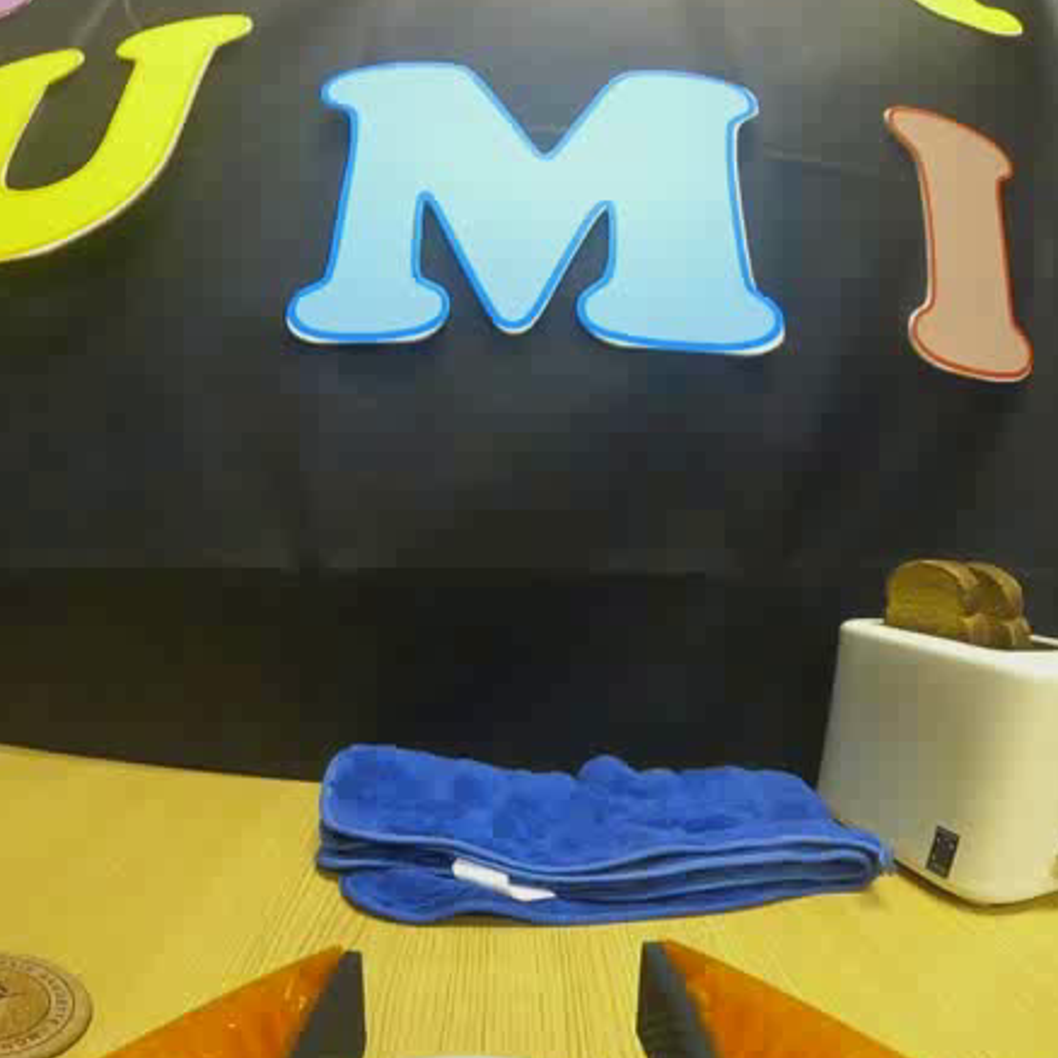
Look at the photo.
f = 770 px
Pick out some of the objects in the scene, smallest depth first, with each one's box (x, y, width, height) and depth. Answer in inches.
blue folded towel: [316, 744, 573, 181]; 16.1 in
blue letter M: [287, 63, 496, 292]; 20.3 in
brown letter I: [884, 106, 150, 276]; 21.5 in

